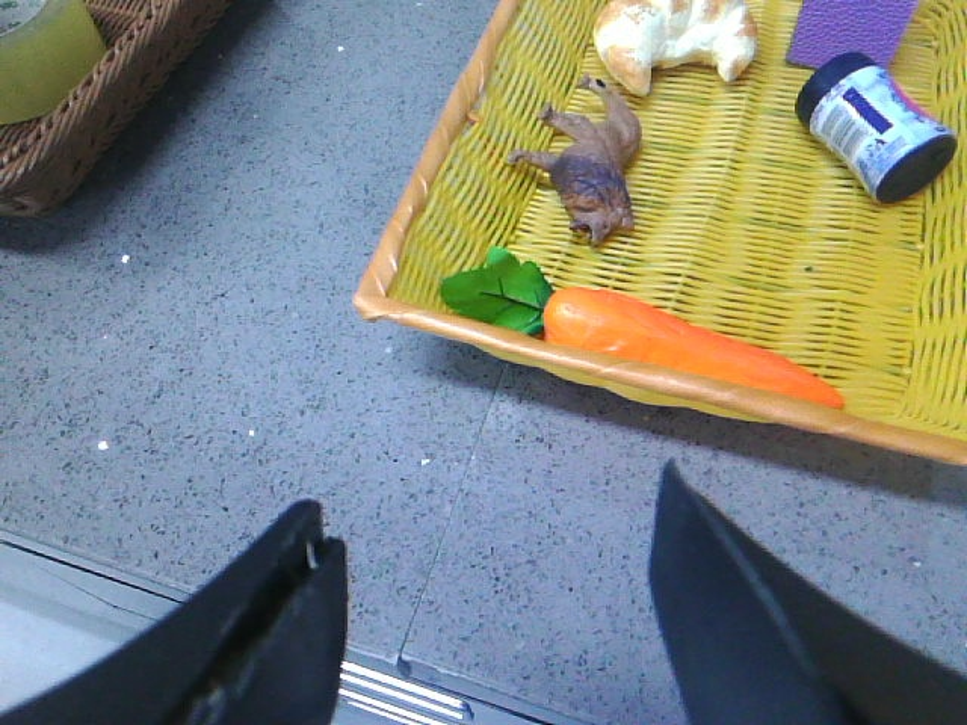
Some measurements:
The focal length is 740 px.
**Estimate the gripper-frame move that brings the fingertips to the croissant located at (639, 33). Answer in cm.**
Right by 9.0 centimeters, up by 8.8 centimeters, forward by 38.7 centimeters.

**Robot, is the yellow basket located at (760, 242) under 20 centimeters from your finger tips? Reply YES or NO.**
NO.

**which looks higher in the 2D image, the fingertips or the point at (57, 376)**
The point at (57, 376).

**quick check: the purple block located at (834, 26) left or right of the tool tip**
Right.

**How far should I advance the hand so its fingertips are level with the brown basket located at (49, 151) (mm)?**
308 millimeters.

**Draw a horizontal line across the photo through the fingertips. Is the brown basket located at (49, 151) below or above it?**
Above.

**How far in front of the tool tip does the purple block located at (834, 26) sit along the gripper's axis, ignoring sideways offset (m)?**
0.389 meters.

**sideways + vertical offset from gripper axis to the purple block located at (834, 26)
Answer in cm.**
Right by 20.6 centimeters, up by 9.2 centimeters.

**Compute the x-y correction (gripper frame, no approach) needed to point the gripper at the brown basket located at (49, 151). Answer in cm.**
Left by 23.3 centimeters, up by 2.7 centimeters.

